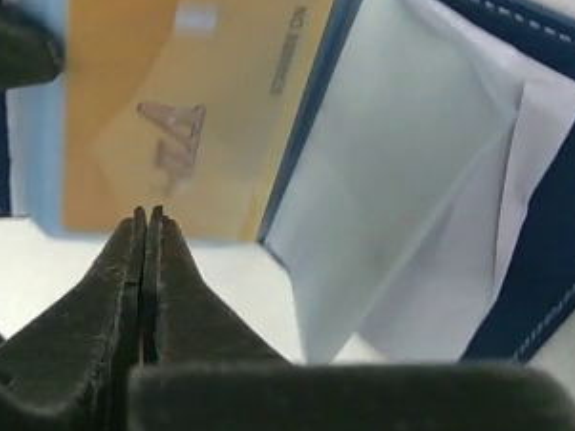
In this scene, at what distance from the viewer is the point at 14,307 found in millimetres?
287

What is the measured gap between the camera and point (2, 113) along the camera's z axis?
172 mm

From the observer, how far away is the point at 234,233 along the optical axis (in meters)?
0.199

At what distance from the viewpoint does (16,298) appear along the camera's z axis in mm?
284

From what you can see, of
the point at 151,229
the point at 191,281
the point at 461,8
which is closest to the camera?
the point at 191,281

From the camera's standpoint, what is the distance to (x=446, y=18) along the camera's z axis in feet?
0.484

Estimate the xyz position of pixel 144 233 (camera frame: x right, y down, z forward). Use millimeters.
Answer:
(-26, 3, 133)

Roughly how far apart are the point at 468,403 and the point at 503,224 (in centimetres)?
13.7

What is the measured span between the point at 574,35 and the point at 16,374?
13.3 centimetres

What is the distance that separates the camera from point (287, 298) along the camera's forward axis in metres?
0.227

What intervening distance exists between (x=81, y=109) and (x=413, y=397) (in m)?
0.142

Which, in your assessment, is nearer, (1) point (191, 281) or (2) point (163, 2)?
(1) point (191, 281)

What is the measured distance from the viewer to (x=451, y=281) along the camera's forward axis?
17.8cm

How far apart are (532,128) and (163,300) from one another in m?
0.088

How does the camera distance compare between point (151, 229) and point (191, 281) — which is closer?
point (191, 281)

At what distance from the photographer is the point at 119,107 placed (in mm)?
165

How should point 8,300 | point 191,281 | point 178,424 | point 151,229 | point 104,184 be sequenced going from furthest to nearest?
point 8,300 → point 104,184 → point 151,229 → point 191,281 → point 178,424

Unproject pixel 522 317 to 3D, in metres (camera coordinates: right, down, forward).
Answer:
(0.054, 0.023, 0.187)

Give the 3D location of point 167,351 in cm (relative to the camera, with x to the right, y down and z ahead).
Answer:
(-1.3, 1.5, 8.3)

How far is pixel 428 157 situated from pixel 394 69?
0.019 metres

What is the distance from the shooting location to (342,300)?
18.8cm

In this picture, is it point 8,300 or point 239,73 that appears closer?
point 239,73

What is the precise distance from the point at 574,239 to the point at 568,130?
0.097 feet
